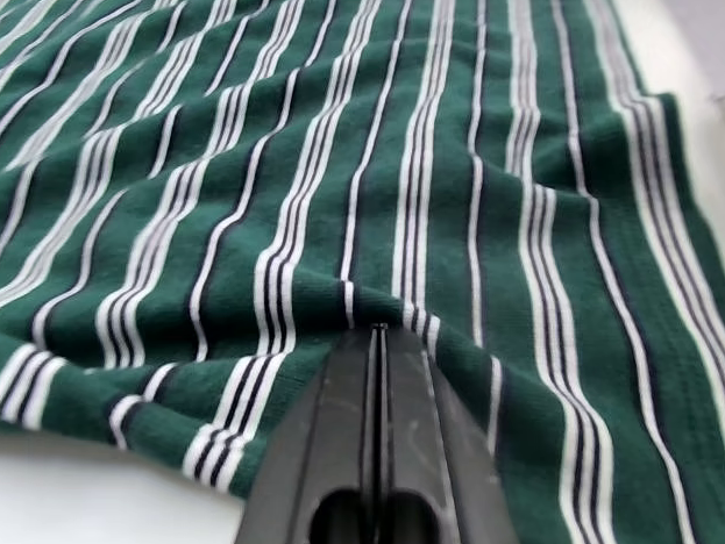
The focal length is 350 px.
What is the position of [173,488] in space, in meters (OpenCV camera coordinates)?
(-0.042, 0.048, 0.075)

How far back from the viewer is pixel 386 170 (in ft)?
0.38

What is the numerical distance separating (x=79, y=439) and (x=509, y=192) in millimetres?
128

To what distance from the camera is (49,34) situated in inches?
7.78

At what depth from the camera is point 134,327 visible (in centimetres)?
10.8

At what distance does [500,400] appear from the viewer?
77 millimetres

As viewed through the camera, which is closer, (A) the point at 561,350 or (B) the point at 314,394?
(B) the point at 314,394

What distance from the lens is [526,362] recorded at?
8.7 centimetres

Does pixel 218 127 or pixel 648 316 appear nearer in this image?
pixel 648 316

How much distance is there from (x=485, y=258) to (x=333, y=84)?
0.09m

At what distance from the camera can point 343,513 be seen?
4.7cm

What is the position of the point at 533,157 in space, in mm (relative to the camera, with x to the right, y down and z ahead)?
(56, -37, 118)

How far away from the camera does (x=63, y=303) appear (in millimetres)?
116

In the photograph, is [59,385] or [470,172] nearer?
[59,385]

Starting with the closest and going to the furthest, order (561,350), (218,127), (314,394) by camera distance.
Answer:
(314,394), (561,350), (218,127)

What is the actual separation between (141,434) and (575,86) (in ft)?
0.64

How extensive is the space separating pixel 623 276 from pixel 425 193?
0.196 feet

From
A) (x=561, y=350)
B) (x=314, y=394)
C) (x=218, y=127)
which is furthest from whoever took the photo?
(x=218, y=127)

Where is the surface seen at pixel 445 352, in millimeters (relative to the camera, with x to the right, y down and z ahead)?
(19, 19, 79)

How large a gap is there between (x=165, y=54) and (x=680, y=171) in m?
0.24

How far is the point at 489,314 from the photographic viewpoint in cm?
9.4

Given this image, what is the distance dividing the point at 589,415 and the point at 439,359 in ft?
0.12

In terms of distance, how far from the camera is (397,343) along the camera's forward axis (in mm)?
73
